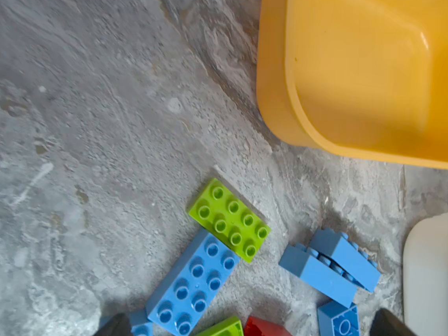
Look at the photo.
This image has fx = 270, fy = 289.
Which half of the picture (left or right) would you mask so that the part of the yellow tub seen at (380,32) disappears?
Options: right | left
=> right
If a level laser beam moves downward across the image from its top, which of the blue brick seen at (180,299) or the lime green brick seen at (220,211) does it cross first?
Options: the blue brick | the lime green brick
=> the lime green brick
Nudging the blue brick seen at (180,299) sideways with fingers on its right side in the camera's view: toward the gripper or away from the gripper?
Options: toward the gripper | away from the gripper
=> away from the gripper
